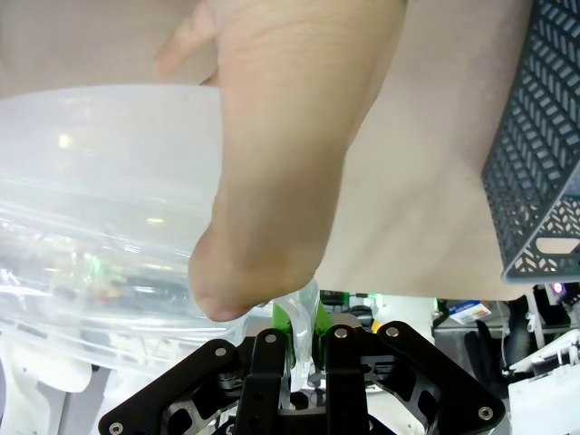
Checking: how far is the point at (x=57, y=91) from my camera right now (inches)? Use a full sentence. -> The point at (x=57, y=91) appears at a camera distance of 10.1 inches.
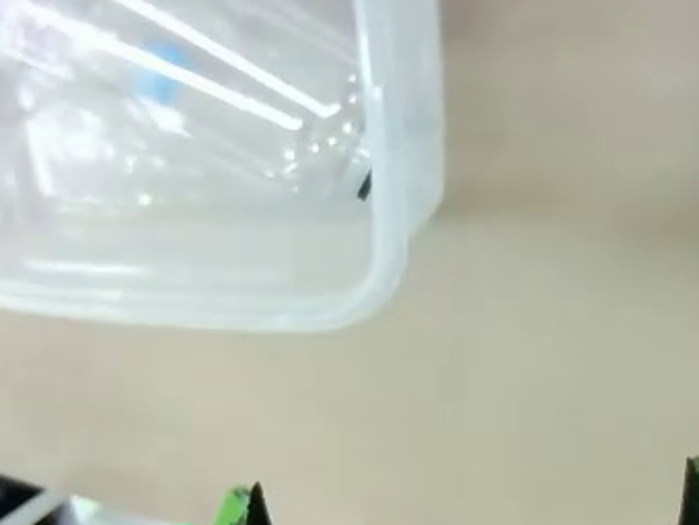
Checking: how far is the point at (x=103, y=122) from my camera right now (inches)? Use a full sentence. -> The point at (x=103, y=122) appears at a camera distance of 18.9 inches.
